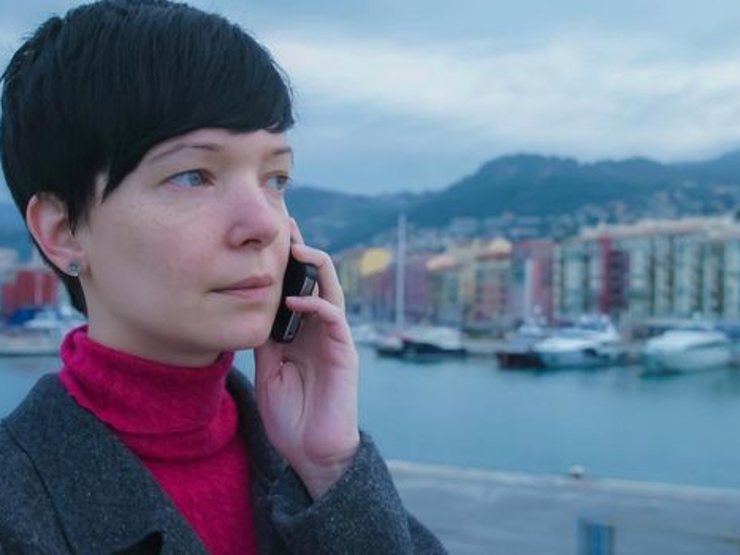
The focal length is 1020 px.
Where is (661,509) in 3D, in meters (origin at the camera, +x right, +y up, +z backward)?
(1.34, -1.07, -4.68)

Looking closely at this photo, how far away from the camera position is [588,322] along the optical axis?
1654 centimetres

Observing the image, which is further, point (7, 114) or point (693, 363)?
point (693, 363)

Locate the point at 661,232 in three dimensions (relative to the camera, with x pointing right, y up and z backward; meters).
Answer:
(4.76, 0.74, -16.66)

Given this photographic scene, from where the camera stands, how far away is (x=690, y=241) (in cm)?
1569

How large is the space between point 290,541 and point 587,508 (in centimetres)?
421

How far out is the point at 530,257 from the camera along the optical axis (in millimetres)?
17504

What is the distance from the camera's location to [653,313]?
1565 cm

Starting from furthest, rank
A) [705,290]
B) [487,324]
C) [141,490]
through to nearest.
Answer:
[487,324], [705,290], [141,490]

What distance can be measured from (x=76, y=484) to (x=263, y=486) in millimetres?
176

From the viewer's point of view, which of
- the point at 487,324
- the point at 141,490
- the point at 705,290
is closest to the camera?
the point at 141,490

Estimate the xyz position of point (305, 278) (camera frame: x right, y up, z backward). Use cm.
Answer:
(-5, 0, -80)

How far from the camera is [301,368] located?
0.88m

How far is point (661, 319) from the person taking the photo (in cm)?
1539

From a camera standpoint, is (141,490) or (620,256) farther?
(620,256)

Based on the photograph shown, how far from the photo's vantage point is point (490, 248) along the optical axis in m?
18.3

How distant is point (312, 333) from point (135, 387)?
180 mm

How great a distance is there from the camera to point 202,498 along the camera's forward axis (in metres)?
0.78

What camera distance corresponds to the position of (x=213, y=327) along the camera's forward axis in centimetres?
72

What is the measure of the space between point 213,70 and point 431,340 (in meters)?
17.5

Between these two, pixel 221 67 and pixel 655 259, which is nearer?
pixel 221 67

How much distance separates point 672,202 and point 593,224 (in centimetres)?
140

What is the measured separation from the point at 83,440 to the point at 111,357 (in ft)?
0.21
